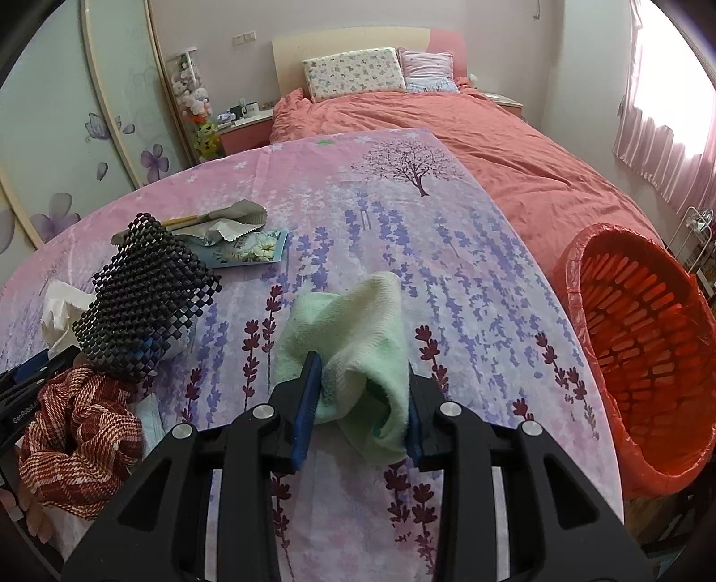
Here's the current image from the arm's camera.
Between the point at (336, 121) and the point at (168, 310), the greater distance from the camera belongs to the point at (336, 121).
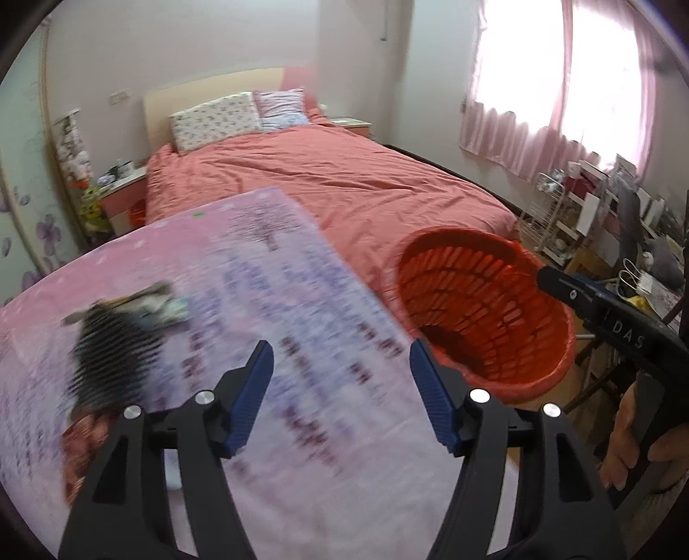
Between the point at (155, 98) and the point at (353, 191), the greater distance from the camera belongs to the point at (155, 98).
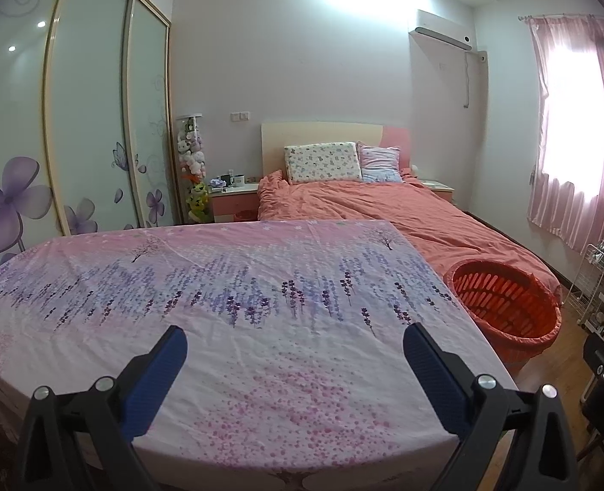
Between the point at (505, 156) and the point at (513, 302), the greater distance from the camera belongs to the point at (505, 156).
